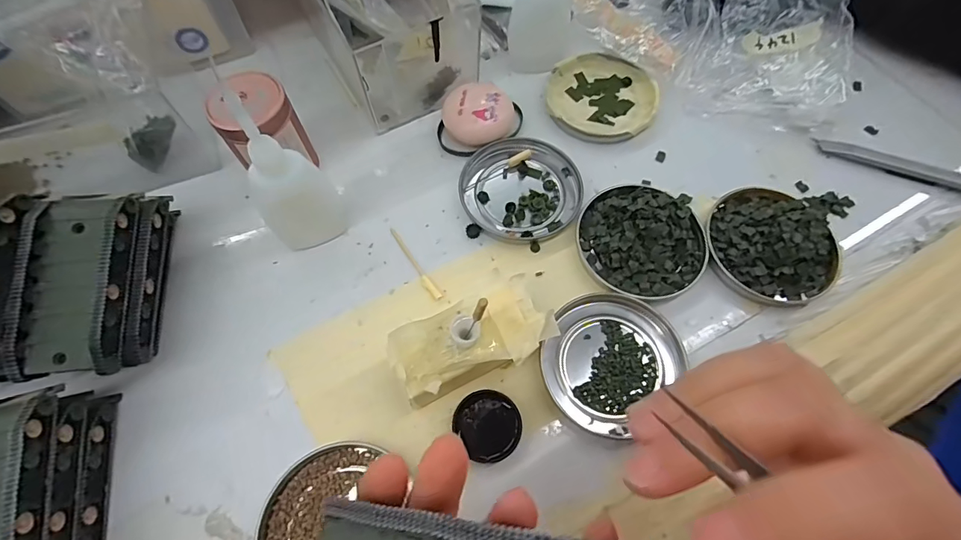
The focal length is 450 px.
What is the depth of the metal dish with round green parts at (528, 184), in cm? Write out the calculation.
Opposite edges: (457, 190), (584, 190)
True size: about 8.5 cm
Apparent size = 584 - 457 = 127 px
Depth = focal length * true size / apparent size = 450 * 8.5 / 127 = 30.1 cm
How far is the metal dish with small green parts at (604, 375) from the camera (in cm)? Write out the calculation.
Opposite edges: (651, 307), (563, 414)
True size: about 7.8 cm
Apparent size = sqrt((651 - 563)^2 + (414 - 307)^2) = 139 px
Depth = focal length * true size / apparent size = 450 * 7.8 / 139 = 25.3 cm
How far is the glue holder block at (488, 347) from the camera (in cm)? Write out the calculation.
Opposite edges: (400, 382), (550, 312)
True size: about 8.8 cm
Apparent size = sqrt((550 - 400)^2 + (382 - 312)^2) = 166 px
Depth = focal length * true size / apparent size = 450 * 8.8 / 166 = 23.9 cm
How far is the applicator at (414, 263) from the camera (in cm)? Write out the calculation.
Opposite edges: (390, 229), (440, 299)
True size: about 5.4 cm
Apparent size = sqrt((440 - 390)^2 + (299 - 229)^2) = 86 px
Depth = focal length * true size / apparent size = 450 * 5.4 / 86 = 28.3 cm
